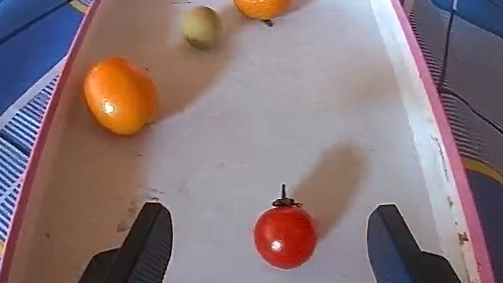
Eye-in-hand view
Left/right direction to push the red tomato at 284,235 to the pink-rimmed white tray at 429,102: right.
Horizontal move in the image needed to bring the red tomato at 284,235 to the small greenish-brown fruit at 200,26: left.
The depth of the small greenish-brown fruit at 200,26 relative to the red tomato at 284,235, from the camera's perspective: farther.
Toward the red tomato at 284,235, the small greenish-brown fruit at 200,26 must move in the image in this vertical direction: down.
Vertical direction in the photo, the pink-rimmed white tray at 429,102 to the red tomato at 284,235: down.
